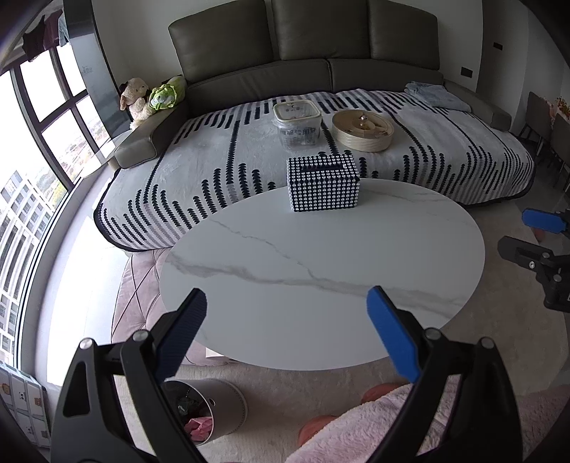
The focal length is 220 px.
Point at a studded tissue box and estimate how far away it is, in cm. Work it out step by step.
Position in the image: (323, 183)
Opposite edges: (287, 183), (359, 179)
Size in pixels = √((359 − 287)² + (183 − 179)²) = 72 px
True size ≈ 18.4 cm
Depth = focal length × true size / size in pixels = 220 × 18.4 / 72 = 56.2 cm
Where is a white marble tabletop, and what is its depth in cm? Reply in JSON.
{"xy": [321, 256], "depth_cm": 52.5}
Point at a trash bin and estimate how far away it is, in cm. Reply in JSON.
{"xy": [214, 410], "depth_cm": 42.1}
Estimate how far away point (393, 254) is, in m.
0.50
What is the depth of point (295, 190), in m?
0.56
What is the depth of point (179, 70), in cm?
106.3
